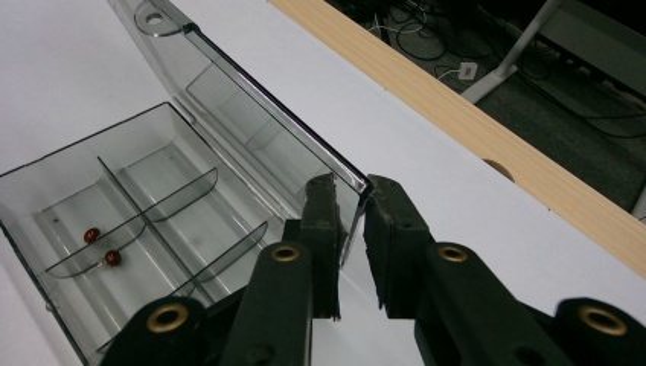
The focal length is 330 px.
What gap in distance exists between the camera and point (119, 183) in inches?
9.15

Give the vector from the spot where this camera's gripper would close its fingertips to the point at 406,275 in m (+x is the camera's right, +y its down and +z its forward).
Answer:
(0.011, 0.015, -0.034)

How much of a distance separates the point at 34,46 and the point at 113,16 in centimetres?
8.3

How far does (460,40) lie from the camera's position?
5.471 feet

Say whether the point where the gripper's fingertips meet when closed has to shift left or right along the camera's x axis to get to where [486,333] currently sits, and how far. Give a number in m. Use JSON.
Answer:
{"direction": "right", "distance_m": 0.016}

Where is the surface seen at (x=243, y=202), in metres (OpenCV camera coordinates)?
(-0.063, 0.016, 0.265)

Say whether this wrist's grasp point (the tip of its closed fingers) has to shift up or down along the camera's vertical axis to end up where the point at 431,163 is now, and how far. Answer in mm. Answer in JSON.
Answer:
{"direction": "up", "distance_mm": 24}

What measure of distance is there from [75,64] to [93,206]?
6.44 inches

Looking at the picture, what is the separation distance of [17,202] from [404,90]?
38.0cm

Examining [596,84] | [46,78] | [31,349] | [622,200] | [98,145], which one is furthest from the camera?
[596,84]

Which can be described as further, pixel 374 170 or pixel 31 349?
pixel 374 170

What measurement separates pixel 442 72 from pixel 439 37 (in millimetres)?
270

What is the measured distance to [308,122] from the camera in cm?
32.5

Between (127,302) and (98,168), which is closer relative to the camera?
(127,302)

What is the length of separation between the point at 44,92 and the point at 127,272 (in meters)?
0.194

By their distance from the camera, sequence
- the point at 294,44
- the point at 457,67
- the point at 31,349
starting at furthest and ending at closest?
the point at 457,67 > the point at 294,44 > the point at 31,349

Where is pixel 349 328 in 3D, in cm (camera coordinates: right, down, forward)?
(1.9, 10.1, 22.8)

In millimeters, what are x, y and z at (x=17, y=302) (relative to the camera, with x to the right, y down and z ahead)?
(-188, 74, 204)

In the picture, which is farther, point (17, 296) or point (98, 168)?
point (98, 168)

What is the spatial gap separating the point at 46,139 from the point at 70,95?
5.1 cm

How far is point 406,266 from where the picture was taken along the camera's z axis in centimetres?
7.8

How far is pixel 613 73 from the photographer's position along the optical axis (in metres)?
1.285

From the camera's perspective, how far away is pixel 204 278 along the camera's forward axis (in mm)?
217

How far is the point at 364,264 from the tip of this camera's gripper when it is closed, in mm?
156

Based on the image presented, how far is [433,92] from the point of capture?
41.7 centimetres

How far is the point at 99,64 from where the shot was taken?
12.59 inches

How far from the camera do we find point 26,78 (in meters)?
0.296
